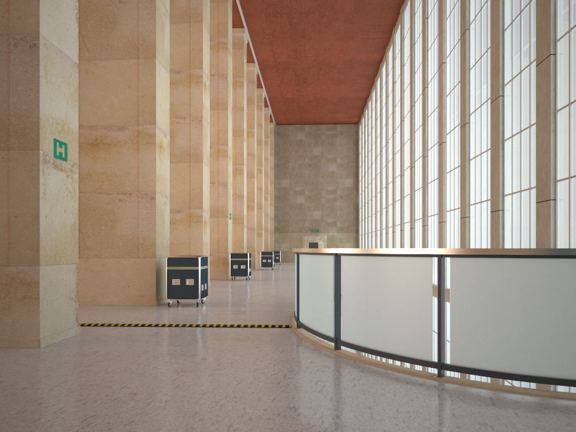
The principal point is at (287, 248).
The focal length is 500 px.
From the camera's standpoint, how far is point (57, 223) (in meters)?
9.48

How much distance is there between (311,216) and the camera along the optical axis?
6252 cm

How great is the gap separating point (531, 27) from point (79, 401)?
14.1 metres

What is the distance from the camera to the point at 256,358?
8034 millimetres

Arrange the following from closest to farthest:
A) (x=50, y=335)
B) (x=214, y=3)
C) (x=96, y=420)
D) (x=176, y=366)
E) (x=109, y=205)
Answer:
1. (x=96, y=420)
2. (x=176, y=366)
3. (x=50, y=335)
4. (x=109, y=205)
5. (x=214, y=3)

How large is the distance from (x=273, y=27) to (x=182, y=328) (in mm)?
29682

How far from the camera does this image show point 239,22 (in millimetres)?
34301

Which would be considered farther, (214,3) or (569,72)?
(214,3)

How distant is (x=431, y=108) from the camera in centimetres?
2457

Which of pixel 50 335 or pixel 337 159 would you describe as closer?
pixel 50 335

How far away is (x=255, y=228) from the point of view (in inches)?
1655

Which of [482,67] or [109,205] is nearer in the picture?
[109,205]

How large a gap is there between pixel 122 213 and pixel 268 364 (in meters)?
9.77

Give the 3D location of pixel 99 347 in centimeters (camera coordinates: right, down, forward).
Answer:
(-337, 177, 890)

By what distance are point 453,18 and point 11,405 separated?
21.5m

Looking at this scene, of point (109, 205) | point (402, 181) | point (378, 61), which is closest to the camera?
point (109, 205)

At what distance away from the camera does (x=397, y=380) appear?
262 inches

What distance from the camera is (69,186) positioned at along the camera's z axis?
9.94 meters

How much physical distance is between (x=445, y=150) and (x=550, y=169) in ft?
33.6

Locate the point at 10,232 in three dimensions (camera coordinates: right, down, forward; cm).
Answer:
(-494, -30, 888)

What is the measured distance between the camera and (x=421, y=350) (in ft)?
22.9

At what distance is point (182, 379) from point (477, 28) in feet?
55.1

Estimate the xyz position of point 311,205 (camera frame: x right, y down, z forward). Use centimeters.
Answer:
(300, -540, 6251)
